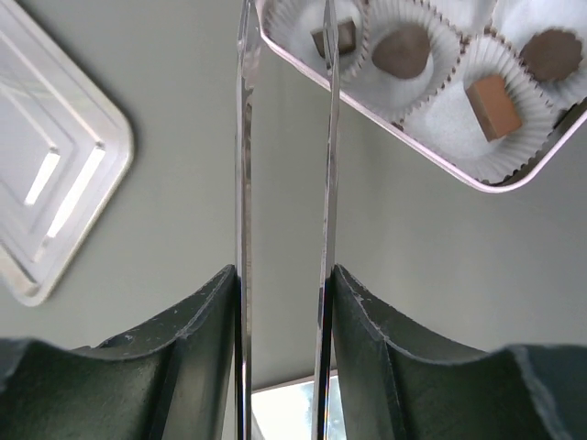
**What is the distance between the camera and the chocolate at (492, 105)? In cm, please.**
Looks like 20.3 cm.

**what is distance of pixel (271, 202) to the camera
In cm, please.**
28.9 cm from the camera.

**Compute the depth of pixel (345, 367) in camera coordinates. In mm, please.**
Around 106 mm.

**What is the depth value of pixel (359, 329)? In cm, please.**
It's 8.7 cm away.

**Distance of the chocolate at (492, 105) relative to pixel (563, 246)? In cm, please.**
Roughly 10.2 cm in a straight line.

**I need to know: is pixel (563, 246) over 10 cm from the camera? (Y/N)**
Y

